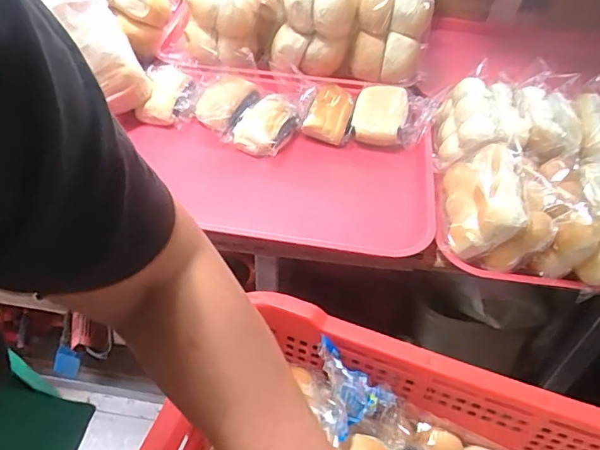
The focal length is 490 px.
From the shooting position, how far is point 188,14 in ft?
2.350

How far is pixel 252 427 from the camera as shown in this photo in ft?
0.943

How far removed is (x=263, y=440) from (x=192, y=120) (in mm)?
467

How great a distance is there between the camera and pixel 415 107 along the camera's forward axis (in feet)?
2.259

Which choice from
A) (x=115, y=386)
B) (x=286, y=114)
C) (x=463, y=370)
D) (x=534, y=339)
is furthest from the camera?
(x=115, y=386)

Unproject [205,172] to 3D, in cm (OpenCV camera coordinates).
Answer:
(-11.8, -6.5, 61.1)

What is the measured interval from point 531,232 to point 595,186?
0.383 feet

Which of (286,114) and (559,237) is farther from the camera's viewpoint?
(286,114)

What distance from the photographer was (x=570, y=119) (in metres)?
0.602

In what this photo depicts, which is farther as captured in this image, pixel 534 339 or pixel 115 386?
pixel 115 386

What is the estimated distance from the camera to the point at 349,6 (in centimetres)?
72.9

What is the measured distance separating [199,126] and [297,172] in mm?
146

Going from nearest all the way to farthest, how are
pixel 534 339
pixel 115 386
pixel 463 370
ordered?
pixel 463 370
pixel 534 339
pixel 115 386

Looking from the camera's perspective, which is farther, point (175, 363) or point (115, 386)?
point (115, 386)

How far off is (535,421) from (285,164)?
39.3cm

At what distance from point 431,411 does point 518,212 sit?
22.0 centimetres

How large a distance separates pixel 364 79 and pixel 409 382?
1.537 ft

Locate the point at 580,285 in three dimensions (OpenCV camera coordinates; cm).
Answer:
(28.9, 6.3, 50.3)

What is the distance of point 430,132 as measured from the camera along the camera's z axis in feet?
2.198

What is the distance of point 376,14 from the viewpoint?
71.7 cm

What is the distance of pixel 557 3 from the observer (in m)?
1.002

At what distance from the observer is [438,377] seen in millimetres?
465

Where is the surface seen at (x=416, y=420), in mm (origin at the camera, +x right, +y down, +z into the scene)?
(121, 203, 506)
